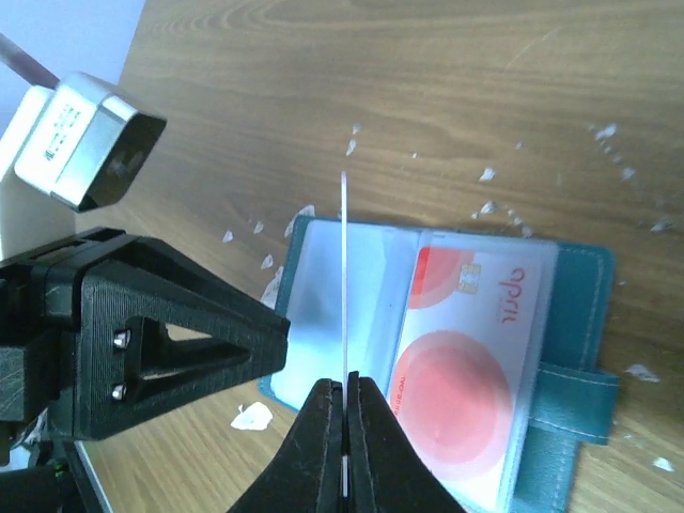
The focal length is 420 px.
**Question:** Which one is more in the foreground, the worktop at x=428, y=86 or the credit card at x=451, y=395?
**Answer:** The credit card.

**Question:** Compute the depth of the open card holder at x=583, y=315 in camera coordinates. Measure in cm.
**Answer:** 13.9 centimetres.

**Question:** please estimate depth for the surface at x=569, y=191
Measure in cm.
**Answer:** 15.7 centimetres.

